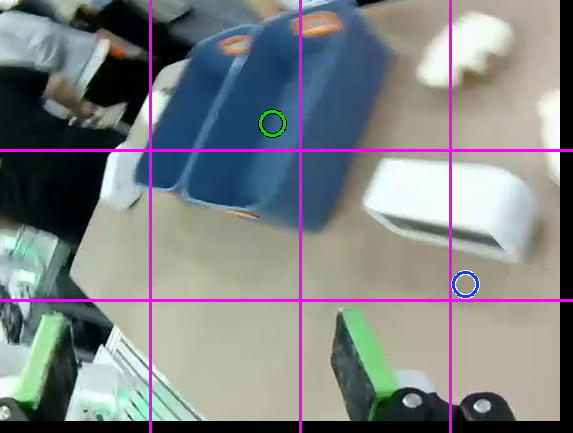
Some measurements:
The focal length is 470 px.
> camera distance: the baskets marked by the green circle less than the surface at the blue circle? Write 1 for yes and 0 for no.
0
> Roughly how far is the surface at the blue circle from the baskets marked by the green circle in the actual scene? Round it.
Looks like 39 centimetres.
